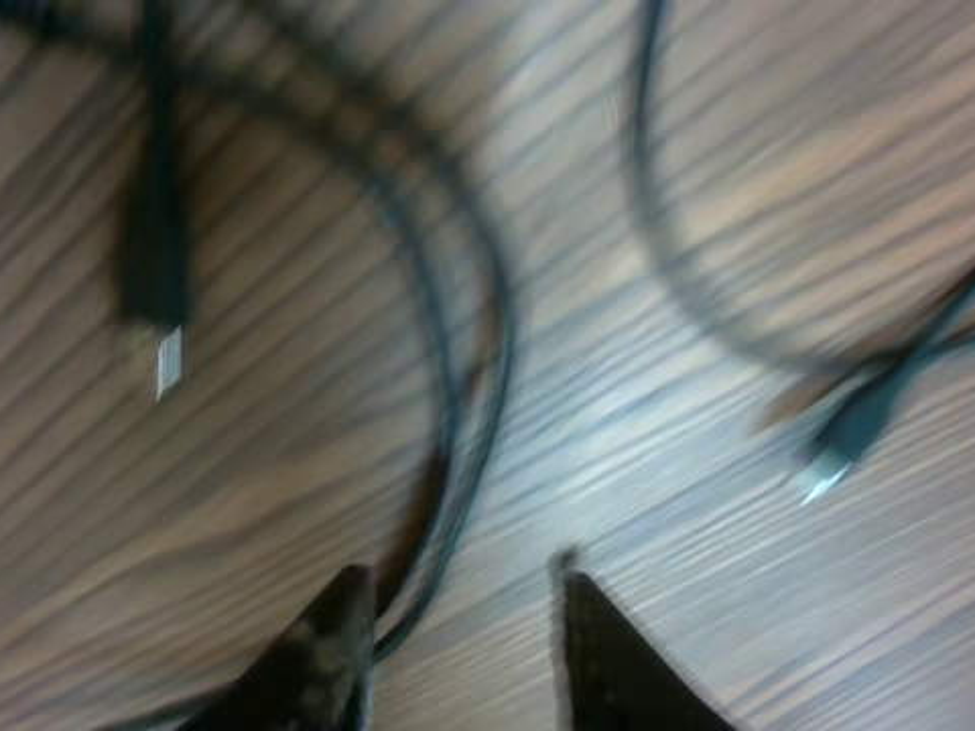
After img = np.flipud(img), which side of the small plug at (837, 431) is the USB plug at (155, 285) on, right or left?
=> left
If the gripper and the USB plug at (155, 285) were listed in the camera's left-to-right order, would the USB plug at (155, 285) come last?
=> no
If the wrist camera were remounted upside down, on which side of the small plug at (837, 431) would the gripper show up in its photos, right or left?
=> right
